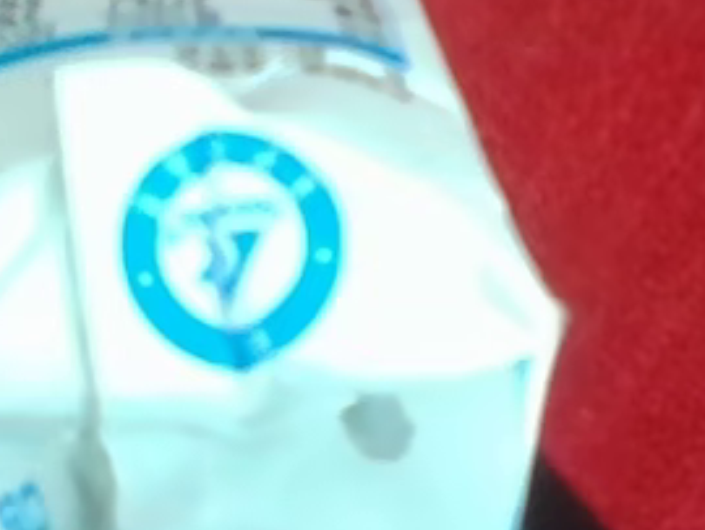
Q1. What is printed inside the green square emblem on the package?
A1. The emblem is a blue ring rather than a green square, and it has a blurry, roughly triangular blue mark inside it.

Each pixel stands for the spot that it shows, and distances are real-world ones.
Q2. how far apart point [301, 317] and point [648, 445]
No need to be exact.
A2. 200 mm

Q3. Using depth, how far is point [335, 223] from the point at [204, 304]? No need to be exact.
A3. 9 mm

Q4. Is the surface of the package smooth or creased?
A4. Creased

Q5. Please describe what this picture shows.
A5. The picture is a blurry close-up of a pale, creased package bearing a blue circular emblem, set against a red surface with a dark area at the lower right.

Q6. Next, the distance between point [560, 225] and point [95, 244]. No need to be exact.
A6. 180 mm

